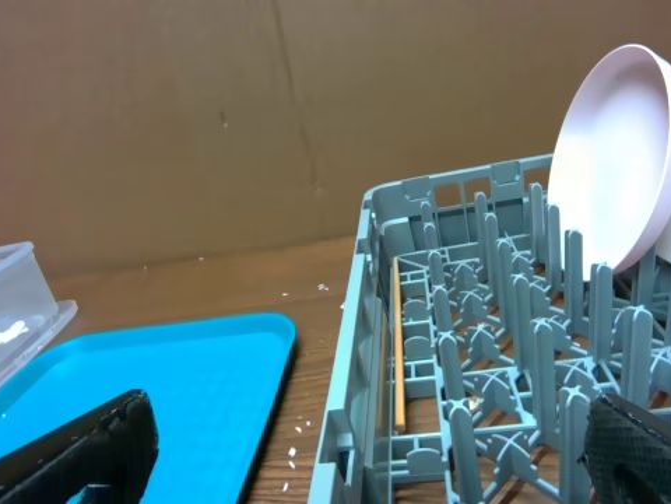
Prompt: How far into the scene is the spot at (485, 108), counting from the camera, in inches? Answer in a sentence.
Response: It's about 21.4 inches away.

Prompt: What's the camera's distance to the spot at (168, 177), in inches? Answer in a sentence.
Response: The camera is 25.9 inches from the spot at (168, 177).

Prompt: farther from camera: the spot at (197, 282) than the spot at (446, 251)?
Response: Yep

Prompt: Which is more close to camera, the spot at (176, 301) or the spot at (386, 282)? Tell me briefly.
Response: The spot at (386, 282).

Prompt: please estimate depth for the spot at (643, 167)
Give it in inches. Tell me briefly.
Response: 12.6 inches from the camera.

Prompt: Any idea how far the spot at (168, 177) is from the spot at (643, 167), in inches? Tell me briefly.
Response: Somewhere around 22.7 inches.

